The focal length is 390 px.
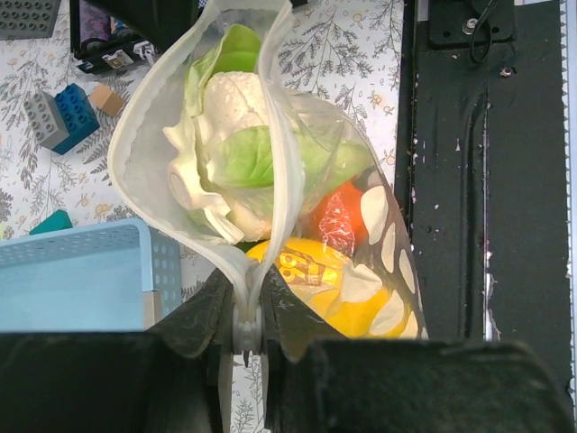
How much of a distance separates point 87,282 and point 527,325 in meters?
0.427

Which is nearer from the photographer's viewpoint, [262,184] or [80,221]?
[262,184]

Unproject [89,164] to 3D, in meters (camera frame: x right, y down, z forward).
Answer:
(-0.242, -0.063, 0.450)

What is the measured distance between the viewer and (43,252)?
1.283 ft

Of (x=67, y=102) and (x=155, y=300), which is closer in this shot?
(x=155, y=300)

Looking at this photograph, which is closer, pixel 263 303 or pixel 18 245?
pixel 263 303

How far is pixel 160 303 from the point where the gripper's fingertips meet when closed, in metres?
0.204

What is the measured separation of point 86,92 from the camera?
0.474 m

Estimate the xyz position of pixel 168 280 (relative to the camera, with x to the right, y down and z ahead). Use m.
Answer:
(-0.113, 0.060, 0.352)

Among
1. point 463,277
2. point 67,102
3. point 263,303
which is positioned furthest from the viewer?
point 67,102

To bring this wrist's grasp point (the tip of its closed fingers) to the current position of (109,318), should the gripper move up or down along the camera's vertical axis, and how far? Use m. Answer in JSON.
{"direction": "down", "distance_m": 0.091}

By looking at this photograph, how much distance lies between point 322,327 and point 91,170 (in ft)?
1.467

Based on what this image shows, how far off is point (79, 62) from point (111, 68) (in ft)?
0.117

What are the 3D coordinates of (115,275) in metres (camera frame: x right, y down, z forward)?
(-0.191, 0.065, 0.411)

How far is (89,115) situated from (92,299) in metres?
0.219

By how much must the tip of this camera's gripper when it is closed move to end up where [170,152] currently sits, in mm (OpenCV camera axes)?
(-32, -47, 7)

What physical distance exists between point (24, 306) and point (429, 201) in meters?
0.460

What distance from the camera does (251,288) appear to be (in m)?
0.121

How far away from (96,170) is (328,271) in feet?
1.234

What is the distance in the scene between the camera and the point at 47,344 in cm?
3.2

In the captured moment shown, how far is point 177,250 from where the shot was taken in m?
0.395

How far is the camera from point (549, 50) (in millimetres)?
361

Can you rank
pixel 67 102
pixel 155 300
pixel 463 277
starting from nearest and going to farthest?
1. pixel 155 300
2. pixel 463 277
3. pixel 67 102

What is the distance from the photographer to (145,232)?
32.2 cm

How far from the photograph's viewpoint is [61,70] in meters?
0.489

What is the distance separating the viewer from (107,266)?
415 mm

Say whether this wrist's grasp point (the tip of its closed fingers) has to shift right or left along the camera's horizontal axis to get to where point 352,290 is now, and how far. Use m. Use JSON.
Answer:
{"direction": "right", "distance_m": 0.045}
